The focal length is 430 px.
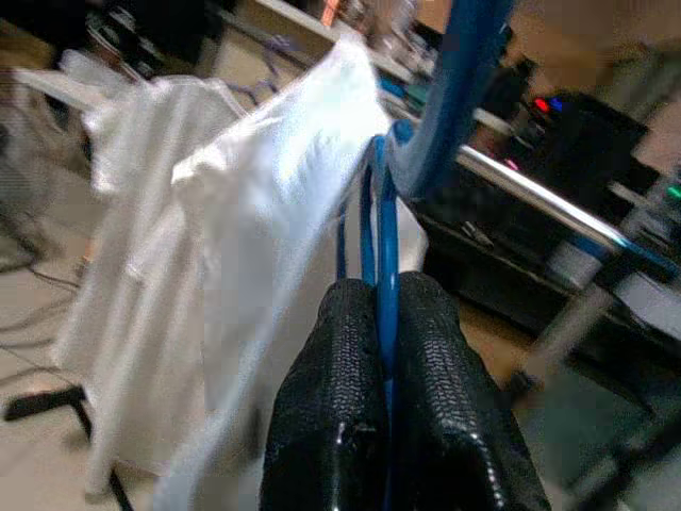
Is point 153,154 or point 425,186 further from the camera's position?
point 153,154

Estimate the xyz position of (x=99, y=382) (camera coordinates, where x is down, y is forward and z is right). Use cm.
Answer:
(24.5, 78.7, -45.0)

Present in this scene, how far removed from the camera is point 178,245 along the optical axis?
2.228 feet

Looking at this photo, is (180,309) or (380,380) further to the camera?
(180,309)

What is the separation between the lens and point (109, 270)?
0.737 meters

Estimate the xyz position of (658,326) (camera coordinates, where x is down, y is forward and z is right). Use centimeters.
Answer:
(18.1, 102.0, 75.8)

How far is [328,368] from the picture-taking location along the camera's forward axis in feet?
0.207

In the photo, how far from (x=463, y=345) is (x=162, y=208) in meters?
0.715

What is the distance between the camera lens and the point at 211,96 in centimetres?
66.3

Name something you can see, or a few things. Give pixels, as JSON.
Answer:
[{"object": "blue hanger", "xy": [377, 229]}]

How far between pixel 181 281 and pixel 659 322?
107.6 centimetres

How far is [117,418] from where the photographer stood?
76.6cm

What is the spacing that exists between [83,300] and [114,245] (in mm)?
125

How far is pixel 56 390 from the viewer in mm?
946

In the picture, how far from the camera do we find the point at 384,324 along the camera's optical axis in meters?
0.077

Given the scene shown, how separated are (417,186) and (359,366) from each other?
2.8 centimetres

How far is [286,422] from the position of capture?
6.0 cm
